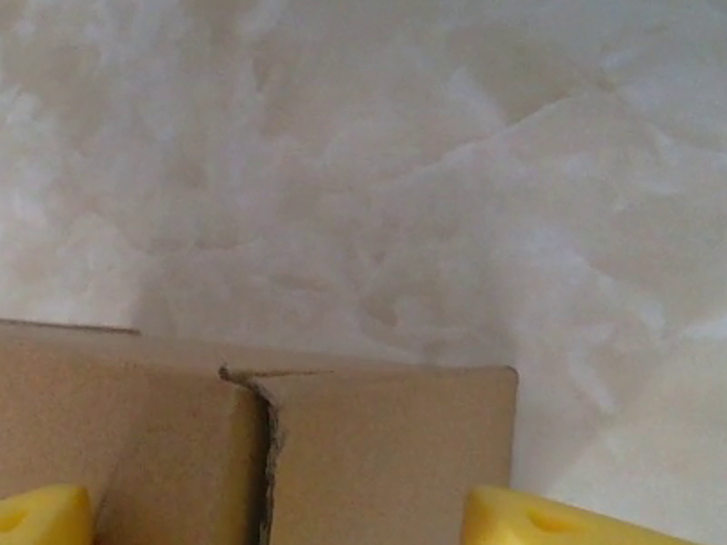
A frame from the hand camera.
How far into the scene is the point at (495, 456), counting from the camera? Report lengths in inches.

7.9

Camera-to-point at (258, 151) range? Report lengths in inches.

10.4

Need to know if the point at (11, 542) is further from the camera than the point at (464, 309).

no

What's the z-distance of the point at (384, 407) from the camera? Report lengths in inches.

4.8

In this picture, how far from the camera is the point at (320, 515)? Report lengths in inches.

4.0

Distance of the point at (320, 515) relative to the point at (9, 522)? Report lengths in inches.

1.7

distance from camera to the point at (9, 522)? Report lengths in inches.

3.0

